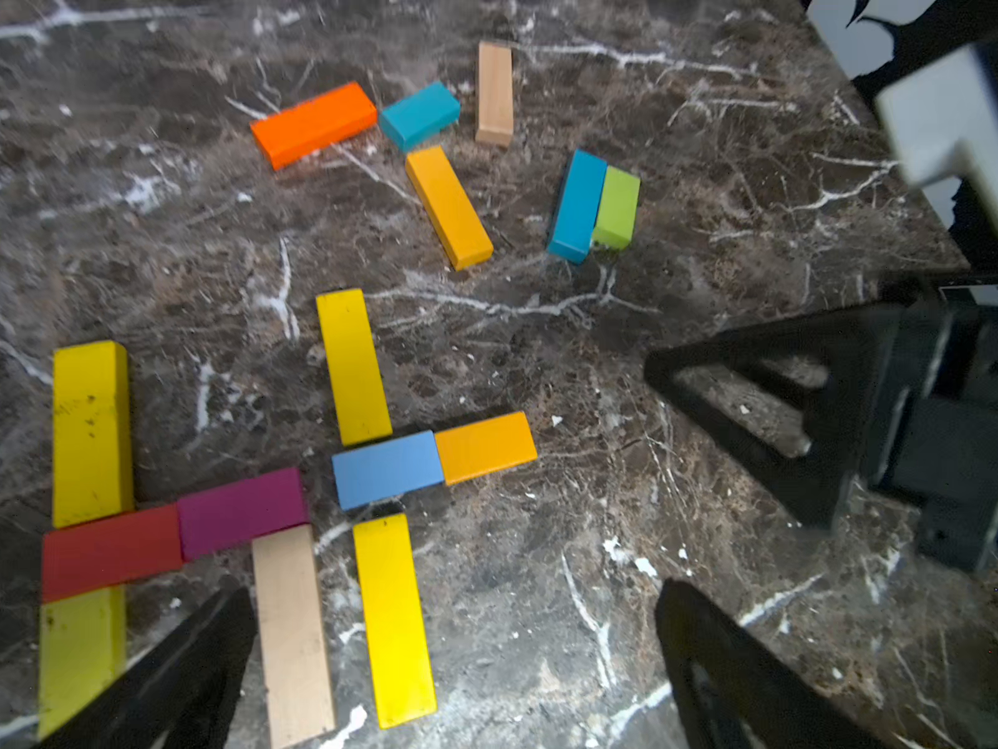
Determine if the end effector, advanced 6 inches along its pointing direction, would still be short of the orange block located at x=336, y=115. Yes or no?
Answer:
Yes.
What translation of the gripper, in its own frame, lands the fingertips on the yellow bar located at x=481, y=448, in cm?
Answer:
2.0 centimetres to the right, 7.0 centimetres down and 14.3 centimetres forward.
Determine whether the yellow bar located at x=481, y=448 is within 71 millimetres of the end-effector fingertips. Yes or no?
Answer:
No.
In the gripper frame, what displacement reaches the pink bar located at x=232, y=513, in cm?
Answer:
11.4 centimetres to the left, 7.8 centimetres down and 10.2 centimetres forward.
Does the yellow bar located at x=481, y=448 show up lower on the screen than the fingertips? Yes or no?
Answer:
No.
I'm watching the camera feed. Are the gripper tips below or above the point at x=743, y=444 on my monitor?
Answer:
Below.
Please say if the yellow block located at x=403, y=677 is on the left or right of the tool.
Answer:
Left.
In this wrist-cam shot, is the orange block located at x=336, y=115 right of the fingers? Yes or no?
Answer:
No.
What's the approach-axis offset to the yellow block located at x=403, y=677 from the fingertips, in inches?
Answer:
Roughly 2.4 inches.
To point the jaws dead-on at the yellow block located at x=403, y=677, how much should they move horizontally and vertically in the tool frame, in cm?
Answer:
2.3 centimetres to the left and 14.0 centimetres down.
